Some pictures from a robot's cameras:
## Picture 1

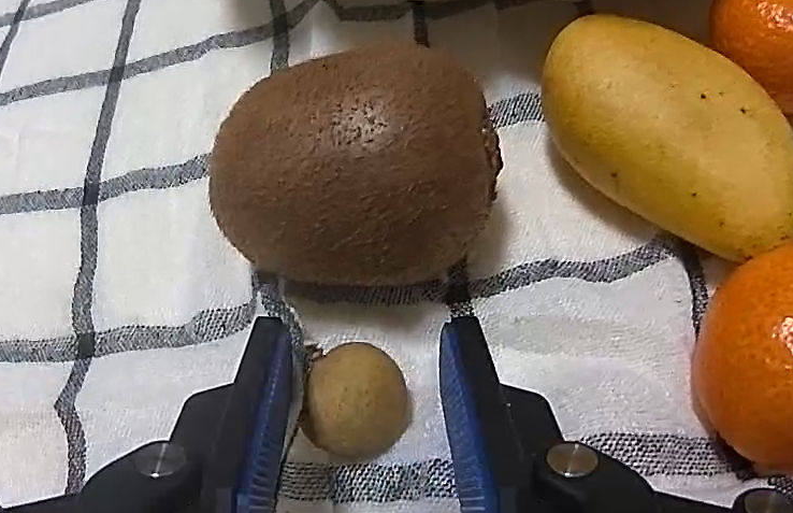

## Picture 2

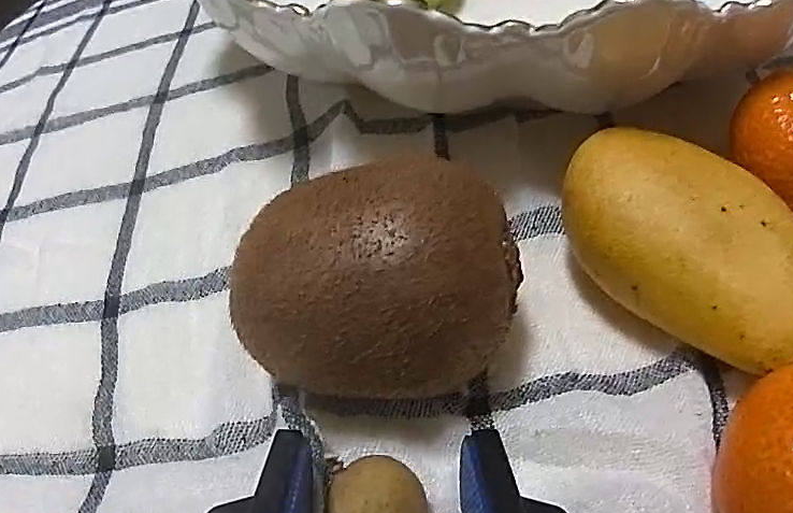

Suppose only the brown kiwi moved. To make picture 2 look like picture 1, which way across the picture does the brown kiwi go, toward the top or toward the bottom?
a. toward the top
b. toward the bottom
a. toward the top
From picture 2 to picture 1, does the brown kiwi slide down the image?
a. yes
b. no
b. no
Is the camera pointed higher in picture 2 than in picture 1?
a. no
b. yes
b. yes
